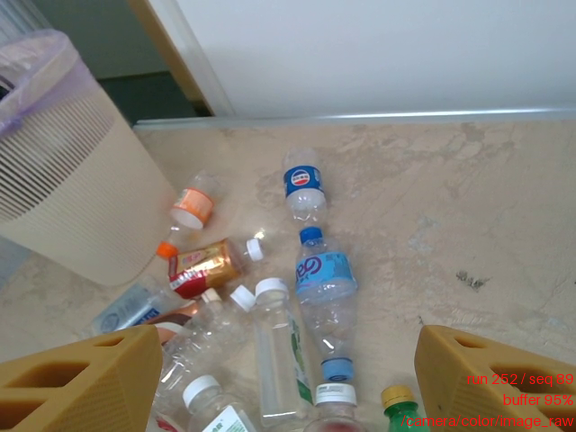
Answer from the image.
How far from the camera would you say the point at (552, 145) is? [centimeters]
47.0

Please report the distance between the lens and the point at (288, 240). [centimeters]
51.9

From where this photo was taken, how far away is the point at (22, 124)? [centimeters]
37.9

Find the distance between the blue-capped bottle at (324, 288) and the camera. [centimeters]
40.2

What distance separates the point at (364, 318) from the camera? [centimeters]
41.4

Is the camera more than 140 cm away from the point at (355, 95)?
no

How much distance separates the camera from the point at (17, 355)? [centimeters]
55.6

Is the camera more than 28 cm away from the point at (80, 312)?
yes

